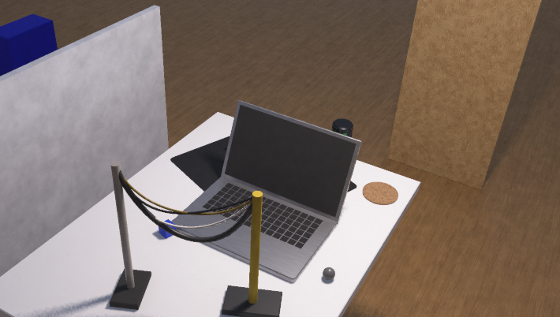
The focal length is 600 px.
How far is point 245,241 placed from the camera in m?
1.327

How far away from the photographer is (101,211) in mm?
1401

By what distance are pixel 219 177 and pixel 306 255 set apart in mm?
339

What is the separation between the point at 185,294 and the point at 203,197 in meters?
0.297

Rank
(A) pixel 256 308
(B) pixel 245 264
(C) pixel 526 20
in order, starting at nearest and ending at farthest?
(A) pixel 256 308, (B) pixel 245 264, (C) pixel 526 20

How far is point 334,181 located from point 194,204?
1.102ft

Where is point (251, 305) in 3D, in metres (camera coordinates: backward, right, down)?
(-1.175, -0.056, 0.289)

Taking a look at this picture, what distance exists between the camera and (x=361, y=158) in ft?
9.684

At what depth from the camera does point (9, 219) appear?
1472 millimetres

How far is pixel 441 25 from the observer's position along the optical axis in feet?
8.219

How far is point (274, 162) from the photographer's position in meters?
1.448

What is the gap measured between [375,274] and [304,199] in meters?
0.999

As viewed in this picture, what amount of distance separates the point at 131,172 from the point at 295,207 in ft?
2.172

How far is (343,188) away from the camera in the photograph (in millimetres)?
1381

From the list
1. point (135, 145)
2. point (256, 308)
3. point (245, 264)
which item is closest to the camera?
point (256, 308)

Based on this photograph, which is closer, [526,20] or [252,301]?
[252,301]

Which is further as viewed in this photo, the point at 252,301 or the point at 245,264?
the point at 245,264

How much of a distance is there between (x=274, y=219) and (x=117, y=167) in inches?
18.51

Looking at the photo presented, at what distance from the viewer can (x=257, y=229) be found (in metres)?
1.067

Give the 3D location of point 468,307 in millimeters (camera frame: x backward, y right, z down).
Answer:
(-2203, 695, 547)

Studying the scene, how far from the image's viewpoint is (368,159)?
9.677ft

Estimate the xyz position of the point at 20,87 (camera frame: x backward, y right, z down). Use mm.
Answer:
(-1372, -593, -163)
